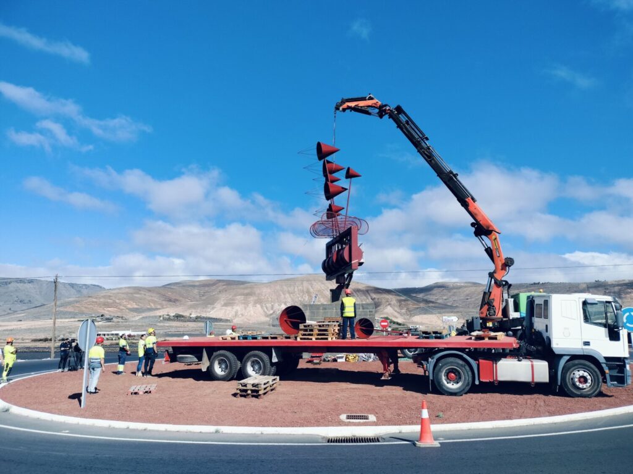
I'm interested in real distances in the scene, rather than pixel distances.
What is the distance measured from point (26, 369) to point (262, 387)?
16.5 meters

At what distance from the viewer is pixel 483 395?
13.9 metres

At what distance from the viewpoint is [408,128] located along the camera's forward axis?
2183 cm

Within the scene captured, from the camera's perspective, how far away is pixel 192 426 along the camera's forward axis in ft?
33.7

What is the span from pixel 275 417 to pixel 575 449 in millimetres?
6394

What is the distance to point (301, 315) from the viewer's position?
1888 cm

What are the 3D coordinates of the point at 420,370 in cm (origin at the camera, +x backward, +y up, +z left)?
(-1945, -558, -437)

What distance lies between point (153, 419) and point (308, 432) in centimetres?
389

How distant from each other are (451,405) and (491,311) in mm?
9097

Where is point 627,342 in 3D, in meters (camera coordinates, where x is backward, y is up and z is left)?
(-13.27, -3.03, -8.88)

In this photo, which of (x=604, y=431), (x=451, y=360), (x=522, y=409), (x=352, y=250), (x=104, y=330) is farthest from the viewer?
(x=104, y=330)

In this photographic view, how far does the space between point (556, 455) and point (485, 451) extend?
1.12 metres

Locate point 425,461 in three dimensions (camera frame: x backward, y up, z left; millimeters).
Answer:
(-7504, -3643, -1764)

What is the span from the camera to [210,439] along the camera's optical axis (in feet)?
30.6

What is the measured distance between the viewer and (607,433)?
9289 millimetres

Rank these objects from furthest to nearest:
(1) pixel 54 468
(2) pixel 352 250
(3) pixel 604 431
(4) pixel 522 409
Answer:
(2) pixel 352 250 → (4) pixel 522 409 → (3) pixel 604 431 → (1) pixel 54 468

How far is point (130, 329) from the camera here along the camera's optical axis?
2336 inches

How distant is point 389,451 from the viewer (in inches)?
324

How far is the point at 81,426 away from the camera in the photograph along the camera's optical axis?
10688mm

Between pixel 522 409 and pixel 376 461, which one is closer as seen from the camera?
pixel 376 461

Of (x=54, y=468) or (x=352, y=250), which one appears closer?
(x=54, y=468)

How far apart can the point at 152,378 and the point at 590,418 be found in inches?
594

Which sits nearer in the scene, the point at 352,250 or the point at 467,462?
the point at 467,462
